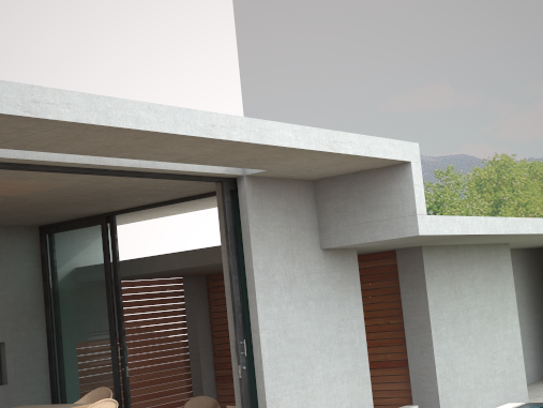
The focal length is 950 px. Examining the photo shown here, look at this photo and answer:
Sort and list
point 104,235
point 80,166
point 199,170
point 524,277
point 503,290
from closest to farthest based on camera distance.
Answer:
1. point 80,166
2. point 199,170
3. point 104,235
4. point 503,290
5. point 524,277

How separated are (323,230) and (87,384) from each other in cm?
452

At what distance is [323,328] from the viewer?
12.3m

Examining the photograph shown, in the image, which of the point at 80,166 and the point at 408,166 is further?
the point at 408,166

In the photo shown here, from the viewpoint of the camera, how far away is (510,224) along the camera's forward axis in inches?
541

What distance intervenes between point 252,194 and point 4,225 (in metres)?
4.73

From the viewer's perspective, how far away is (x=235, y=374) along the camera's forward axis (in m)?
11.5

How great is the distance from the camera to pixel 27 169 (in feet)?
30.3

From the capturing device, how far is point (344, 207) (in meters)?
12.2

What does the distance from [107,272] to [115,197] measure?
199cm

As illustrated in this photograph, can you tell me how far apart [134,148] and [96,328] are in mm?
5883

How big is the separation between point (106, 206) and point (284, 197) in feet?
8.91

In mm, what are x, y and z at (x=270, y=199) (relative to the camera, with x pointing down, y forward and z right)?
(-52, 11766, -10)

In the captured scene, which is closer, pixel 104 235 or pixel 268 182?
pixel 268 182

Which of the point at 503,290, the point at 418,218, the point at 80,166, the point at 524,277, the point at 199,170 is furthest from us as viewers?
the point at 524,277

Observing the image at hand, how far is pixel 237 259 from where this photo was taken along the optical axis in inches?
451

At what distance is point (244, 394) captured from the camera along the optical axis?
11.2 m

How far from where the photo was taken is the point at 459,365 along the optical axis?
15.1 meters

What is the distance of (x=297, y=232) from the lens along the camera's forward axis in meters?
12.1

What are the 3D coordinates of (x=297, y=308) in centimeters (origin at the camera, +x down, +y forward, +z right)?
(132, 1188, 33)

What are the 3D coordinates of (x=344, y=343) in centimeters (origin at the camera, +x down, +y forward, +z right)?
(186, 1259, 97)

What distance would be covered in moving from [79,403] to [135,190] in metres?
2.77
